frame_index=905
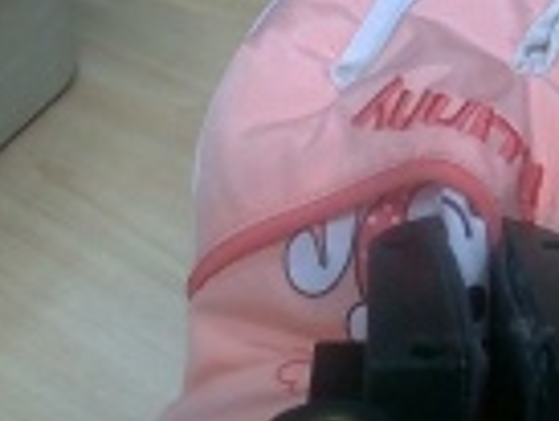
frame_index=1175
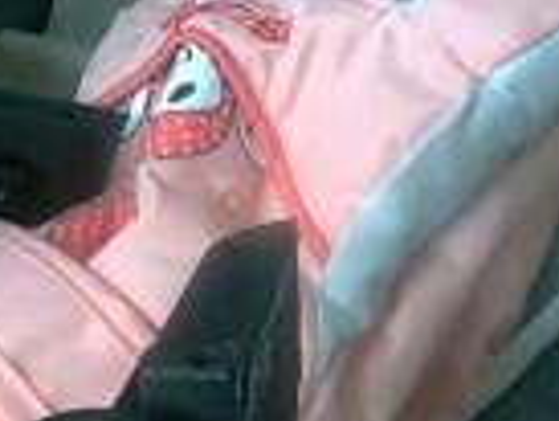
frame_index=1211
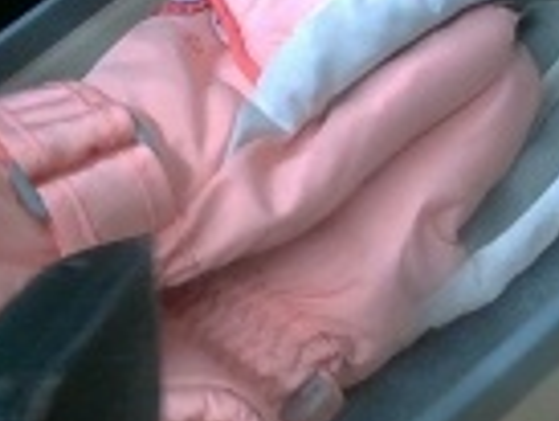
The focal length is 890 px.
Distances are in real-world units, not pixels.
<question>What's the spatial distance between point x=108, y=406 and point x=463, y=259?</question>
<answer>It comes to 137 millimetres.</answer>
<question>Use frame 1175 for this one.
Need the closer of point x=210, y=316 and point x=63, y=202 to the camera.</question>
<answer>Point x=210, y=316 is nearer.</answer>
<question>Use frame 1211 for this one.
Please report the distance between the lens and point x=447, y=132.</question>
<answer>200 millimetres from the camera.</answer>
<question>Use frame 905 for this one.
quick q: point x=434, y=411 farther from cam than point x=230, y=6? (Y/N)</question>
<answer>N</answer>
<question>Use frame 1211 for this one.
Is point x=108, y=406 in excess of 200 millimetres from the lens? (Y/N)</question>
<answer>N</answer>
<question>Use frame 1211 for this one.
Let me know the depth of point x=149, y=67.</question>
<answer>174 millimetres, roughly.</answer>
